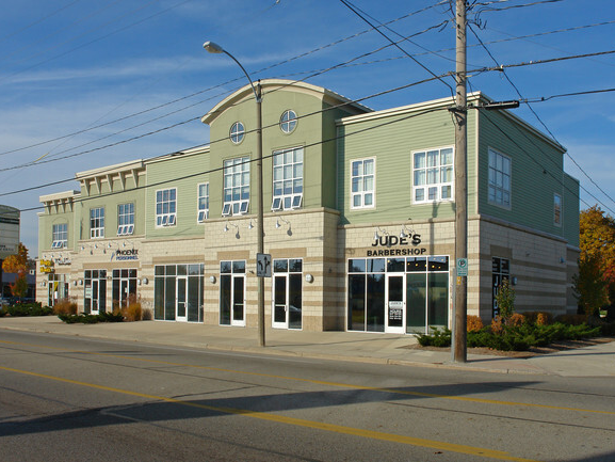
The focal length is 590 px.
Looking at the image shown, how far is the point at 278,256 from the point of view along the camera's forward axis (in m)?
26.4

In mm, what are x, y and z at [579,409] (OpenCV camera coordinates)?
(4310, 2823, 9357)

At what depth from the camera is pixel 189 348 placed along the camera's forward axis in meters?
20.7

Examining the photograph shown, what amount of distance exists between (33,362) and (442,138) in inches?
642

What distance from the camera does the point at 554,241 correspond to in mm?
29037

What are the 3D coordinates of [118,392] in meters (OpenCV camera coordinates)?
(-3.41, 2.91, 10.56)

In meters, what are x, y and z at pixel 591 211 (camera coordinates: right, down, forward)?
(26.68, -1.81, 55.54)

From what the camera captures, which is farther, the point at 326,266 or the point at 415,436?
the point at 326,266

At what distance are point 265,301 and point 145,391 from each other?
52.6 feet

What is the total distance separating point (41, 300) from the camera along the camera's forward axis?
157 feet

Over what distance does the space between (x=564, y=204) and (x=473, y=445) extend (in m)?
28.0

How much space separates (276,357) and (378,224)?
28.9 ft

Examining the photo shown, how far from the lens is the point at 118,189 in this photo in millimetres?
38916

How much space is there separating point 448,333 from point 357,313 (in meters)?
6.36

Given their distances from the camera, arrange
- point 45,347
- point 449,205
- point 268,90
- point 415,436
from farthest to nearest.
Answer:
point 268,90, point 449,205, point 45,347, point 415,436

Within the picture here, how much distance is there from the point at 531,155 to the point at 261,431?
76.7 feet

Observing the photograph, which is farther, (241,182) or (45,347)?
(241,182)

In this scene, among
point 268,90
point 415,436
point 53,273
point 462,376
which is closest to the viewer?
point 415,436

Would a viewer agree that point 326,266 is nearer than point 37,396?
No

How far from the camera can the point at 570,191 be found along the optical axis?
33.3m

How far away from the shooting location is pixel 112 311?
37.3m

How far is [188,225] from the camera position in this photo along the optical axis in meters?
32.7

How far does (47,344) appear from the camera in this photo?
20.1m
